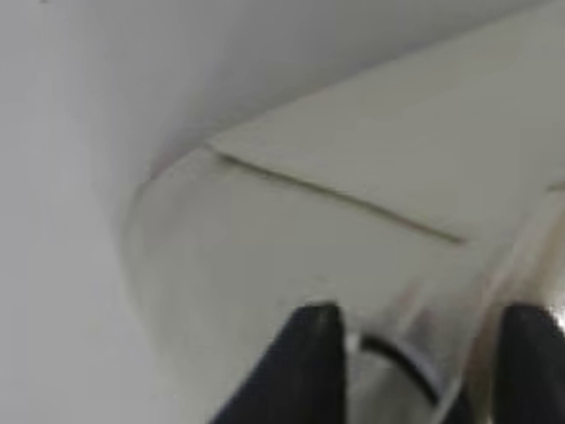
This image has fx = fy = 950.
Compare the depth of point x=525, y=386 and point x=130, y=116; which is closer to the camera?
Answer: Looks like point x=525, y=386.
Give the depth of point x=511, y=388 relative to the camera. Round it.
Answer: The camera is 0.10 metres from point x=511, y=388.
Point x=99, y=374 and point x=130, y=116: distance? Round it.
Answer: It's about 0.06 metres.
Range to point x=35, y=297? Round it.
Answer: Somewhere near 0.24 metres.
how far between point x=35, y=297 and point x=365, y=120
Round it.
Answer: The distance is about 0.09 metres.
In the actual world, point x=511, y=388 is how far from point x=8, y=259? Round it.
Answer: Estimated: 0.16 metres.
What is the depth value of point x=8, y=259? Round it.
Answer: About 0.23 metres.
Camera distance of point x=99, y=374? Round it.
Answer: Looks like 0.25 metres.
